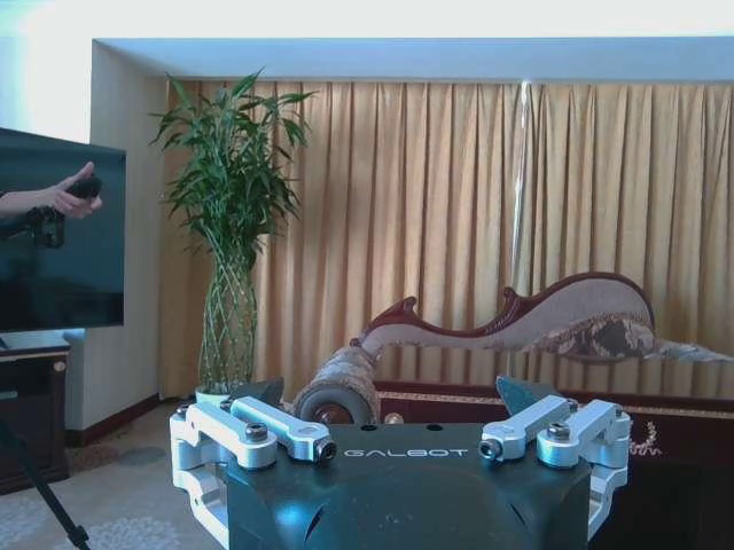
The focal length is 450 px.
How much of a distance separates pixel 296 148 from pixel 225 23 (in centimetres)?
92.6

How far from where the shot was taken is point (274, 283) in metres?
3.21

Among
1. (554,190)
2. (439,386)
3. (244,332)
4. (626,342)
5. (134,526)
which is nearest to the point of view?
(439,386)

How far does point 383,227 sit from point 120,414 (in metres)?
2.08

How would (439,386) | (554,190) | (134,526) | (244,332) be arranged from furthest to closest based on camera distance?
(554,190) > (244,332) > (134,526) > (439,386)

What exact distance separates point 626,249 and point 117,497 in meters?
3.28

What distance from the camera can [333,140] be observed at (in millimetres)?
3153

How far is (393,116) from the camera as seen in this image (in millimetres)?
3122

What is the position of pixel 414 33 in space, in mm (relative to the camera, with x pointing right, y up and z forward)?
(234, 1265, 2293)

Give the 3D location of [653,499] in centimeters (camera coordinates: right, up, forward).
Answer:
(63.3, -48.7, 99.6)

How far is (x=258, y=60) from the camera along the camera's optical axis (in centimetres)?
267.1

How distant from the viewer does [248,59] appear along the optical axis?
8.712 ft

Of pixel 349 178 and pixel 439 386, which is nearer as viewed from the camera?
pixel 439 386

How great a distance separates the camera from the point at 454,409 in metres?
1.02

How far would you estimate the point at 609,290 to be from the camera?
8.176ft

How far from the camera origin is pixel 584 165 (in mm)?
3058

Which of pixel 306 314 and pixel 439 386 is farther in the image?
pixel 306 314

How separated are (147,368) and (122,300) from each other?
919 millimetres

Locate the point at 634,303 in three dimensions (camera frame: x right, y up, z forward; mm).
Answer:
(1465, -122, 2469)

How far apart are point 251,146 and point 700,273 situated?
302.6 cm

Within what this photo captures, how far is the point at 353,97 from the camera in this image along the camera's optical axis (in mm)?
3137

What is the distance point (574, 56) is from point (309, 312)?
2260 millimetres

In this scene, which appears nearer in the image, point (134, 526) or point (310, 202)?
point (134, 526)
